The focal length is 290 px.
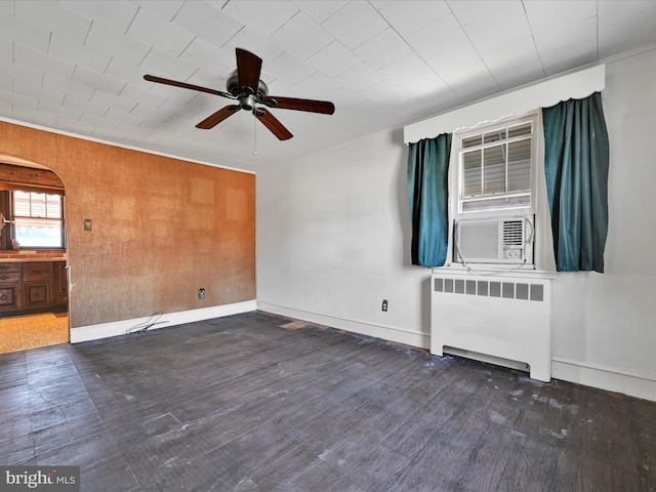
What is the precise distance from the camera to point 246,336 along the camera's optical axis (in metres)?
3.84

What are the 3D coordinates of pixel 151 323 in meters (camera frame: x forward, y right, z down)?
(4.25, -2.63, 1.15)

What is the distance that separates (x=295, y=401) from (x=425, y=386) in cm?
109

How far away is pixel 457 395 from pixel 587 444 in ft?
2.53

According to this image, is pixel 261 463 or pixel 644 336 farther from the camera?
pixel 644 336

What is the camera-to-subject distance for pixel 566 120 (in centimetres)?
238

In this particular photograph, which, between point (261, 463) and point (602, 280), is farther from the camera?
point (602, 280)

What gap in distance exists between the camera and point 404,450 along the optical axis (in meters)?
1.66

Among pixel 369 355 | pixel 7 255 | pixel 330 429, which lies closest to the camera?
pixel 330 429

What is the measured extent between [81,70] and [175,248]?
2.69 meters

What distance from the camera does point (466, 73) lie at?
2445mm

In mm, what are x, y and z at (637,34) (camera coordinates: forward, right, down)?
(2004, 2169, -1486)

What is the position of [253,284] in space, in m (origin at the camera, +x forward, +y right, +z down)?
(5.56, -1.45, 0.75)

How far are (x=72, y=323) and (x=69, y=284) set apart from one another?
49cm

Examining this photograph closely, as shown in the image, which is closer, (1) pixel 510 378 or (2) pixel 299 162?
(1) pixel 510 378

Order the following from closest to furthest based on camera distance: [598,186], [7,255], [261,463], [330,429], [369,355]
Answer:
1. [261,463]
2. [330,429]
3. [598,186]
4. [369,355]
5. [7,255]

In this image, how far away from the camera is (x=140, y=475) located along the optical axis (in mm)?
1475

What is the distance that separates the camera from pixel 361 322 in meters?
3.90

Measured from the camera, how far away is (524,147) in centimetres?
277

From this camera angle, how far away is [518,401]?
2156 mm

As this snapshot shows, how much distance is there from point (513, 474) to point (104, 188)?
5.08 m

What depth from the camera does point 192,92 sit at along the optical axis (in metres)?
2.66

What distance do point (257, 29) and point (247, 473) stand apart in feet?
8.79
